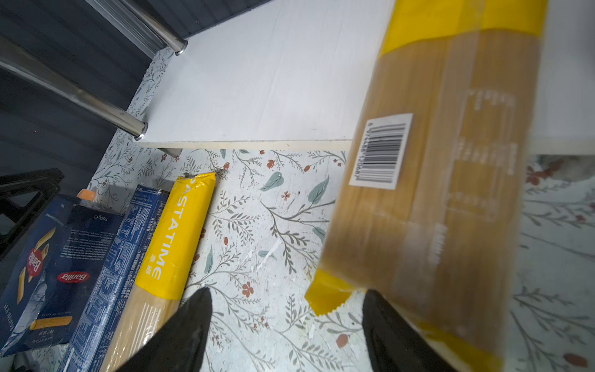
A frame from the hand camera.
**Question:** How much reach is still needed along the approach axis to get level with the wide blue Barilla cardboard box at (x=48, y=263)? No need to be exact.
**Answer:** 6 in.

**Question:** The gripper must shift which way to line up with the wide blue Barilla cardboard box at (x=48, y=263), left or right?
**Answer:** Left.

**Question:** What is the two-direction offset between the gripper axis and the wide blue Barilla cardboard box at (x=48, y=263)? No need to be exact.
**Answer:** Left 14 in and down 6 in.

